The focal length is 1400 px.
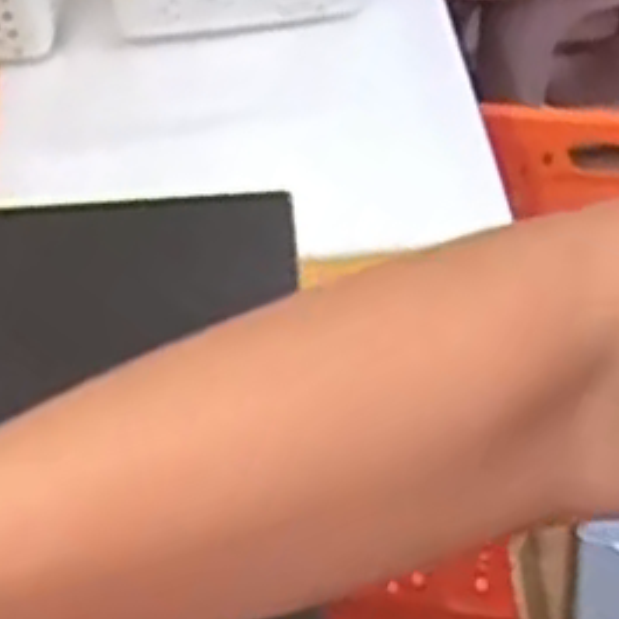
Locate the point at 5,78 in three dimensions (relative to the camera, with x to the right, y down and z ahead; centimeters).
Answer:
(-20.6, -15.7, 94.0)

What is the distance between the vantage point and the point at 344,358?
0.30 meters

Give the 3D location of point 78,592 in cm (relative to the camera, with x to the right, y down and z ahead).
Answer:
(-4.7, 5.7, 27.8)

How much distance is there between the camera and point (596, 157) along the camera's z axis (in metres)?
1.36

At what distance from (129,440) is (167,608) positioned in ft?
0.13

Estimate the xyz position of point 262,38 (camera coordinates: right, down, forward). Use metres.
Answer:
(-0.034, -0.194, 1.003)

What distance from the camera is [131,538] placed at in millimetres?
278

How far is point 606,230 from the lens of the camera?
0.31 meters

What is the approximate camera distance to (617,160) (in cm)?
135.5

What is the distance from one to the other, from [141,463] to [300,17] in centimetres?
76.0

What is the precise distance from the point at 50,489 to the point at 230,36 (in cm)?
76.8

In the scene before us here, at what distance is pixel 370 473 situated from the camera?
0.977ft

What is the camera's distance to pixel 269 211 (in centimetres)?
50.0

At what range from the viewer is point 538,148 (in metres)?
1.33

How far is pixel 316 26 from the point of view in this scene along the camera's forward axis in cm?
100.0

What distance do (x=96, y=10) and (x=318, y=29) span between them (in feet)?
0.52
